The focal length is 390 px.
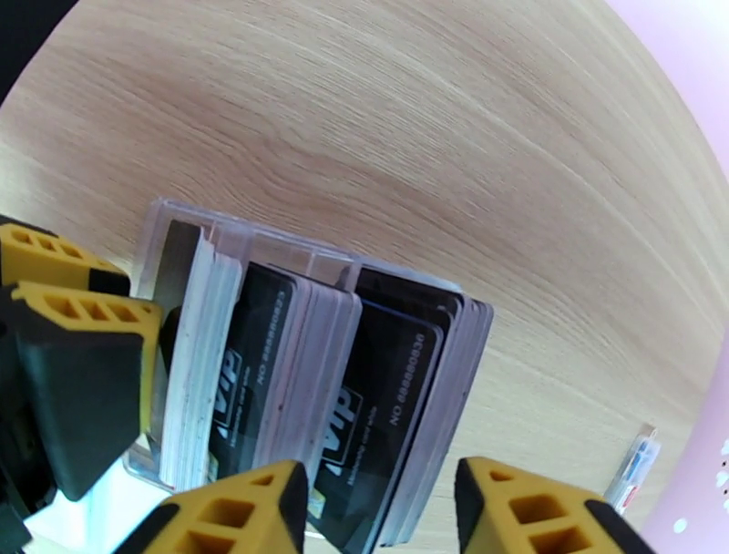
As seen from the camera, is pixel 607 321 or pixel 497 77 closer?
pixel 497 77

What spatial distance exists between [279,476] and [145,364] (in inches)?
1.77

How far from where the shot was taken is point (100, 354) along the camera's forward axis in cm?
6.8

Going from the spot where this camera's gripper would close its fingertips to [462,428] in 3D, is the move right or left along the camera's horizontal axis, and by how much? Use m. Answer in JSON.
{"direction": "right", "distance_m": 0.046}

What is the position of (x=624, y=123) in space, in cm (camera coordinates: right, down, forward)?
(18.8, -12.3, 22.0)

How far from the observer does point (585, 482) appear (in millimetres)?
249

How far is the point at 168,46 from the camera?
5.23 inches

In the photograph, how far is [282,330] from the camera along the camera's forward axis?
0.326ft

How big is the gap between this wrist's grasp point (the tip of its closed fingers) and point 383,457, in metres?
0.011

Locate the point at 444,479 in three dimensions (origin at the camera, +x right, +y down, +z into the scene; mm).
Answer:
(40, 113, 202)

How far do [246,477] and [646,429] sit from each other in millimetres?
359

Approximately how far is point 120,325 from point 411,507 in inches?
3.85

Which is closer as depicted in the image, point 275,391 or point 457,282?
point 275,391

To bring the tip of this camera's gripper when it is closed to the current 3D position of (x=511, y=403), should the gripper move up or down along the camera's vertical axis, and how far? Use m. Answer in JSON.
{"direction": "down", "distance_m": 0.020}

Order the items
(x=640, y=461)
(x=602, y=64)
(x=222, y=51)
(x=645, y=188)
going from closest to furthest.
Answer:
1. (x=222, y=51)
2. (x=602, y=64)
3. (x=645, y=188)
4. (x=640, y=461)

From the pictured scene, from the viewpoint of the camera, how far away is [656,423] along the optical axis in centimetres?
27.8

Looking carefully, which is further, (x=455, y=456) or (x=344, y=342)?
(x=455, y=456)

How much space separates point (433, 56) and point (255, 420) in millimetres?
186

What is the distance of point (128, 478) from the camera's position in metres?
0.147

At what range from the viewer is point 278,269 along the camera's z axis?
0.109 m

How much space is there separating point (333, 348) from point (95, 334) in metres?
0.065

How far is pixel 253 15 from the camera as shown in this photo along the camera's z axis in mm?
143

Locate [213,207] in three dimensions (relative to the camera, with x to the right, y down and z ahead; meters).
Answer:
(-0.070, -0.034, 0.152)

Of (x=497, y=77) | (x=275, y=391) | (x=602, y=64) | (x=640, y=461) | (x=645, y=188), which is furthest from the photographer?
(x=640, y=461)

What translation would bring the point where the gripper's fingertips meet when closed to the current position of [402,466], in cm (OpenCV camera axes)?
(0.5, 0.1, 0.8)

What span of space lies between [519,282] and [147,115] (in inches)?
8.20

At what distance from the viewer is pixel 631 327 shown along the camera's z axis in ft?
0.788
